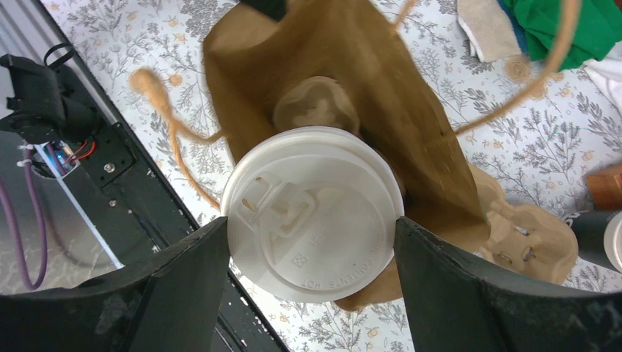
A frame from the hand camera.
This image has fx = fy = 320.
The camera is separated from the point at [144, 138] by 48.8 cm.
The range from the camera to the point at [475, 46] is 45.2 cm.
Ranking the point at [358, 209] and the point at [187, 209] by depth, the farther comes out as the point at [187, 209].
When the point at [89, 102] and the point at [543, 232] are compared by distance to the camera, the closer is the point at [543, 232].
From where the picture was taken, the point at [309, 287] is about 15.3 cm away.
